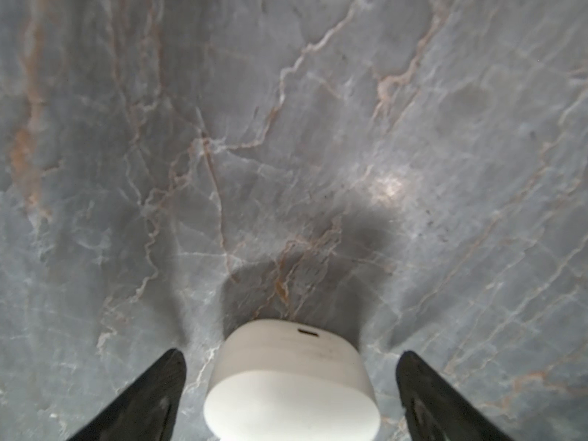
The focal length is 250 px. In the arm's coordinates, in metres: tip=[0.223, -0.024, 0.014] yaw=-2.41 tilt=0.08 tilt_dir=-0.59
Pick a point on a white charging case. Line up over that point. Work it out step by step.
White charging case: at (290, 381)
Spot straight below the gripper: (290, 362)
Offset right in the image ≈ 0.000 m
Offset up in the image ≈ 0.012 m, ignoring height (the point only appears below the landing spot because of the viewpoint)
Image right, in the arm's axes = (cos(yaw), sin(yaw)) = (cos(-2.41), sin(-2.41)) = (-0.744, -0.668)
Image up, in the arm's axes = (-sin(yaw), cos(yaw)) = (0.668, -0.744)
Move = offset right × image right + offset up × image up = 0.000 × (-0.744, -0.668) + 0.012 × (0.668, -0.744) = (0.008, -0.009) m
Goal = tip + move = (0.223, -0.024) + (0.008, -0.009) = (0.231, -0.033) m
Distance to move = √(0.008² + (-0.009)²) = 0.012 m
Lined up to begin with (within 0.02 m)? 0.012 < 0.02, so yes
